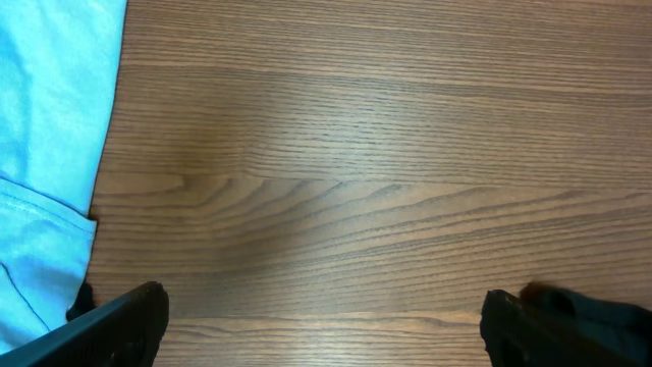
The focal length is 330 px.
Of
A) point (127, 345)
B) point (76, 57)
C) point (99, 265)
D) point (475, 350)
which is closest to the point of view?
point (127, 345)

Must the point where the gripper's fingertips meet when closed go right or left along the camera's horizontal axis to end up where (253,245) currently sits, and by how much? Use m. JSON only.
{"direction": "left", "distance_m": 0.063}

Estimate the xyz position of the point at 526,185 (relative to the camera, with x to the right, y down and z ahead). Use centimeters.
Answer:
(19.0, 0.0, 31.4)

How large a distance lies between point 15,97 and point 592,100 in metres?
0.493

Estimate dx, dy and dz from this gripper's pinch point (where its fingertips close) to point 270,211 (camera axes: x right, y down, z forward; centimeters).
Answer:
(-4.8, -1.1, 18.9)

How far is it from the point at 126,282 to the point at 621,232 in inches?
18.56

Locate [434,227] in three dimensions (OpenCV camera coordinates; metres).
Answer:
(0.099, 0.040, 0.305)

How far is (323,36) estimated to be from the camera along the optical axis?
279mm

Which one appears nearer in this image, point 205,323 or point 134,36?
point 134,36

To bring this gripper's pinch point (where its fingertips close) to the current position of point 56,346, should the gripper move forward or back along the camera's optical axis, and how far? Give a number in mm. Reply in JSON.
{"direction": "back", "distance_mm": 37}

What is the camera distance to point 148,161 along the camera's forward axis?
0.880ft

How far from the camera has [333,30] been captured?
0.917ft

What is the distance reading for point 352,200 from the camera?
29.3 cm

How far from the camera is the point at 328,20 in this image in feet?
0.913

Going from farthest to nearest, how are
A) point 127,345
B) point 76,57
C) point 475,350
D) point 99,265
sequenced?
point 475,350 → point 99,265 → point 76,57 → point 127,345

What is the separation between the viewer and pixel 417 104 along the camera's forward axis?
294 millimetres

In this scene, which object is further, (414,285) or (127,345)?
(414,285)

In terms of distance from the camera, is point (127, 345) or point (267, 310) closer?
point (127, 345)

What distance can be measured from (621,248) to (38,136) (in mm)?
538

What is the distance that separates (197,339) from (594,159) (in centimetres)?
41.0

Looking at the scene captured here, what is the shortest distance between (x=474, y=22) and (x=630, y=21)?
16.0 cm

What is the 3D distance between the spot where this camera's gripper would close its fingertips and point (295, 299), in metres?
0.211

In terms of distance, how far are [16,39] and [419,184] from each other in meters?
0.333

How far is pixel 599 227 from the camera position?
0.329 metres

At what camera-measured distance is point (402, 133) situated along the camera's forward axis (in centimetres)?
29.4

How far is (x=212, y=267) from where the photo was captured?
0.281m

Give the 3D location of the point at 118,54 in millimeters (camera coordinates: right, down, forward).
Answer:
(-162, -101, 256)
